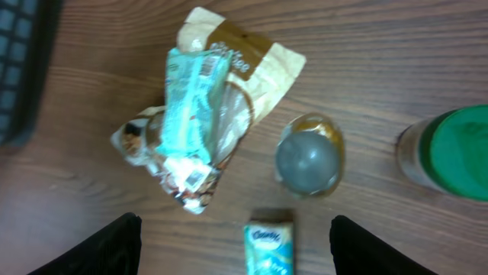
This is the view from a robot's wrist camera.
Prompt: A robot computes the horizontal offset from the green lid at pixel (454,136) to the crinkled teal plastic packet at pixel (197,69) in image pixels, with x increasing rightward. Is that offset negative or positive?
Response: Negative

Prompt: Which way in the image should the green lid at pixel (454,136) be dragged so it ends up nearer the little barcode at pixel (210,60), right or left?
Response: Left

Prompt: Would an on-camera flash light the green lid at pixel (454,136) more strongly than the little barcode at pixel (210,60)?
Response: Yes

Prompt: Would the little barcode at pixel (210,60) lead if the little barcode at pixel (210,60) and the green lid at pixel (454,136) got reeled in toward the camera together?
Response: No

